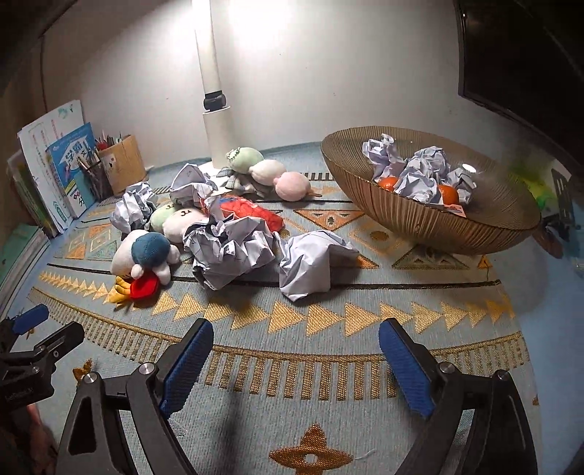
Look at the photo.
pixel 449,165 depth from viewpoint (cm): 25
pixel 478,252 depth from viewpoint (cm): 14
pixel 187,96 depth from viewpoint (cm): 31
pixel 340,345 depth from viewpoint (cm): 14
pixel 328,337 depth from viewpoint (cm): 14
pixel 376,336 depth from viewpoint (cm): 14
